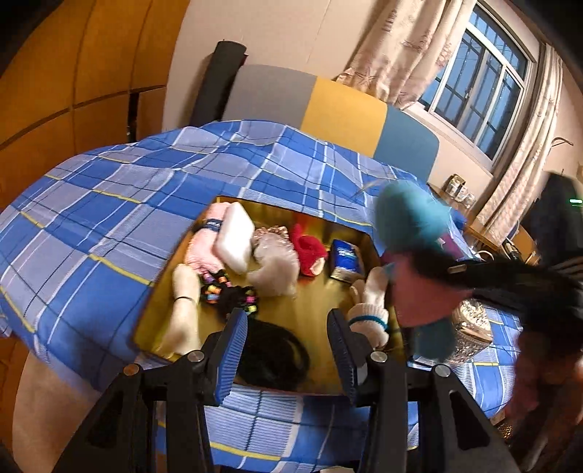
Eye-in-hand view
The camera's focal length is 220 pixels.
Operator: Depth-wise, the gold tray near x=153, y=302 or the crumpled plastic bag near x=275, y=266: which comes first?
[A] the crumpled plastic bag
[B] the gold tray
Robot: [B] the gold tray
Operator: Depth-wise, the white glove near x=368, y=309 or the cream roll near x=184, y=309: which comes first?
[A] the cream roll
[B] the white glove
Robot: [A] the cream roll
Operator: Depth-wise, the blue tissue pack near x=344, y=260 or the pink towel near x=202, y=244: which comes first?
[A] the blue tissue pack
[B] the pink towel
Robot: [B] the pink towel
